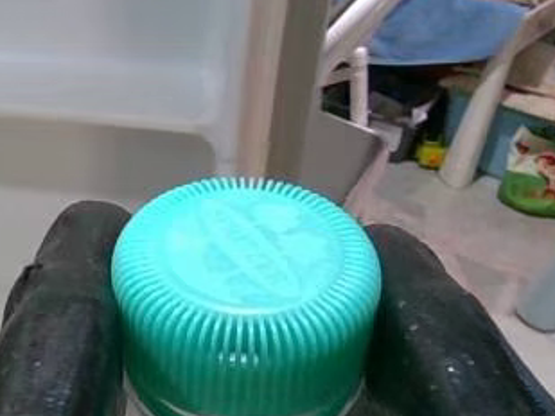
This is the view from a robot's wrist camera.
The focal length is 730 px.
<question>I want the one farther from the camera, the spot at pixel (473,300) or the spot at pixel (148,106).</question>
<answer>The spot at pixel (148,106) is more distant.</answer>
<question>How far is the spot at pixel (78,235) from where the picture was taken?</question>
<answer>The spot at pixel (78,235) sits about 0.083 m away.</answer>
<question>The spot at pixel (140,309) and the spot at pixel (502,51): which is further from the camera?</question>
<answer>The spot at pixel (502,51) is further.</answer>
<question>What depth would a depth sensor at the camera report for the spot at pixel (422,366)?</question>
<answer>Depth: 0.070 m.</answer>
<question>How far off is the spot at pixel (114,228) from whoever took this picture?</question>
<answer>About 0.088 m.</answer>
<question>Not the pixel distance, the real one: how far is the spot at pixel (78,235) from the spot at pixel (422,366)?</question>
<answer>Close to 0.041 m.</answer>
